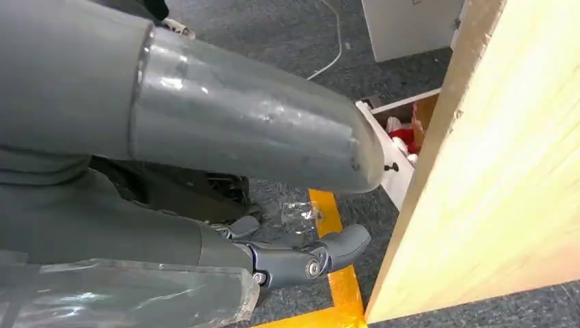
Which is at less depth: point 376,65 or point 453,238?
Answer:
Point 453,238.
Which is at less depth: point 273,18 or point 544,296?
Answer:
Point 544,296.
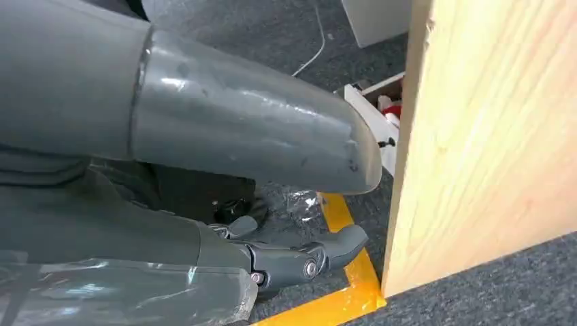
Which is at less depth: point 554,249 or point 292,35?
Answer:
Point 554,249.
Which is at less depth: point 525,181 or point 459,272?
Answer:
Point 525,181.
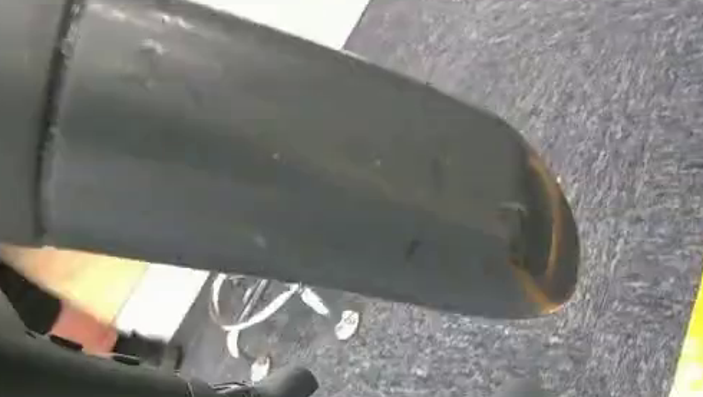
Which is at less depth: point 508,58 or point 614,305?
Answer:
Point 614,305.
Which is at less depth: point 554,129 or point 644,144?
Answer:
Point 644,144.
